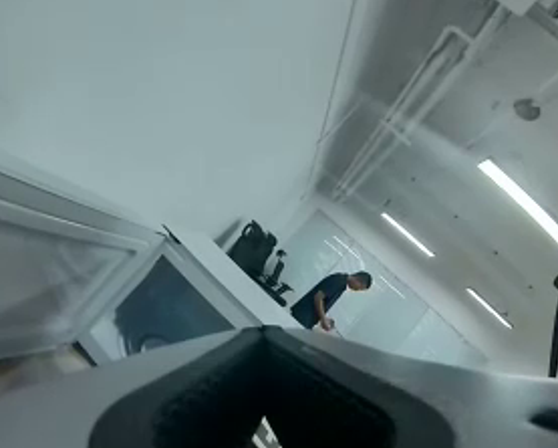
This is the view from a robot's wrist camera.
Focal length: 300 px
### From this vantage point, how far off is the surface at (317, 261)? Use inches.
227.9 inches

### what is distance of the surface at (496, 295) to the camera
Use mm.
4955 millimetres

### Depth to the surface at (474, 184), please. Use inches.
143.4 inches

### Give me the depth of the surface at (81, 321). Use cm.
38.7 centimetres

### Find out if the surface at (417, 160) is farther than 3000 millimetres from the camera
Yes

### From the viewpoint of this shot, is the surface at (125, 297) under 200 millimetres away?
No

